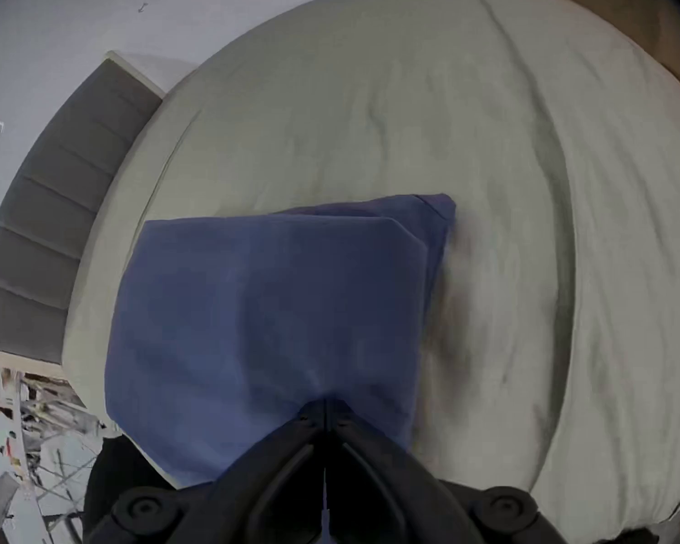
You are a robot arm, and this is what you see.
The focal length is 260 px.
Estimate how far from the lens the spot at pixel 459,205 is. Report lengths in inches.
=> 5.3 in
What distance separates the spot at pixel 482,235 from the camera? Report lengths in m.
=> 0.125 m
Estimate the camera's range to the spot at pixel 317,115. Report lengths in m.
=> 0.215 m
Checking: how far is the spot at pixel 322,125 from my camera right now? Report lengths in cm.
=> 20.6 cm
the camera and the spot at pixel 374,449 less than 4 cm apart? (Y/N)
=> N
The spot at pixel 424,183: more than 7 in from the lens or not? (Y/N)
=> N
